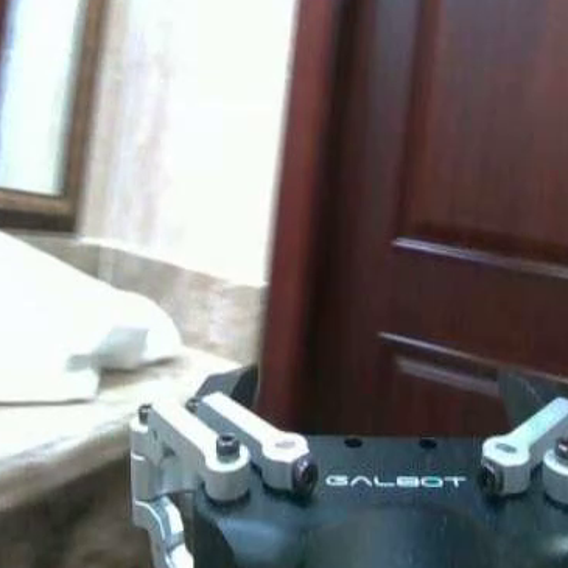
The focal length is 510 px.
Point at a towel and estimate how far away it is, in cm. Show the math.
Pixel: (11, 332)
Endpoints: (4, 403), (35, 248)
Size in pixels = √((35 − 4)² + (403 − 248)²) = 158 px
Real size ≈ 19.9 cm
Depth = focal length × real size / size in pixels = 510 × 19.9 / 158 = 64.2 cm
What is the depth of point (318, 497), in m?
0.118
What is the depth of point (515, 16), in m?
0.924
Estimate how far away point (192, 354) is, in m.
0.918
